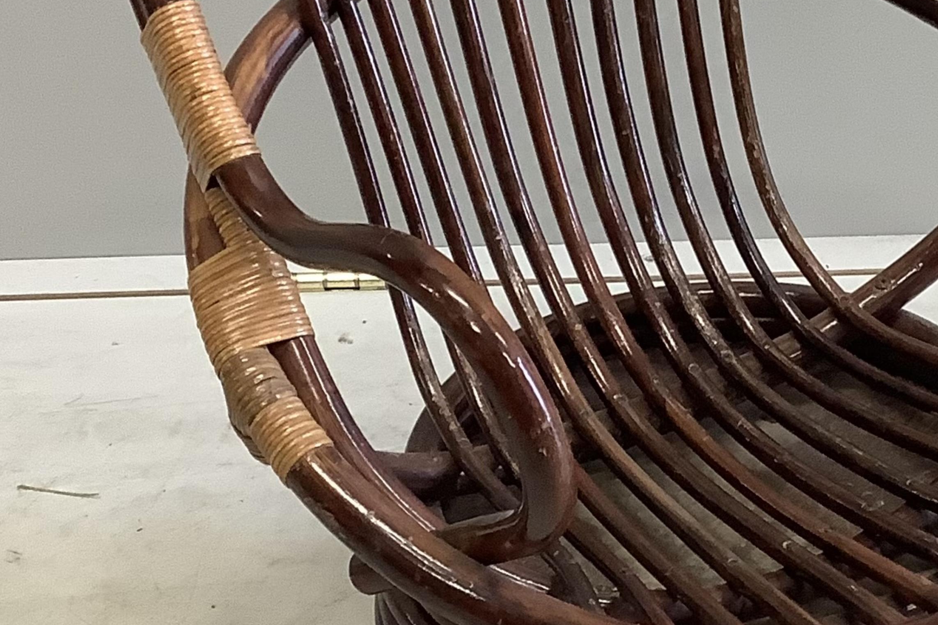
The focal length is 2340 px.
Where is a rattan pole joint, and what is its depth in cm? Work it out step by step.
Location: (197, 88)
Opposite edges: (165, 5), (224, 163)
Size in pixels = sqrt((224 - 165)^2 + (163 - 5)^2) = 169 px
Physical size ≈ 10.3 cm
Depth = focal length * physical size / size in pixels = 2340 * 10.3 / 169 = 142.6 cm
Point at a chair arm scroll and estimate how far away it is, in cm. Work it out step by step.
Location: (461, 330)
Opposite edges: (259, 155), (575, 501)
Size in pixels = sqrt((575 - 259)^2 + (501 - 155)^2) = 469 px
Physical size ≈ 25.9 cm
Depth = focal length * physical size / size in pixels = 2340 * 25.9 / 469 = 129.2 cm
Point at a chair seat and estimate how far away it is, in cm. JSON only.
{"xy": [774, 490], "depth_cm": 154.9}
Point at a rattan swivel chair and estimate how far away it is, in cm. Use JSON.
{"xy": [691, 389], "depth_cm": 164.5}
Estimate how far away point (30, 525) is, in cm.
203.6
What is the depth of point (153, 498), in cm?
206.6
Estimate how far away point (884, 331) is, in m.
1.684
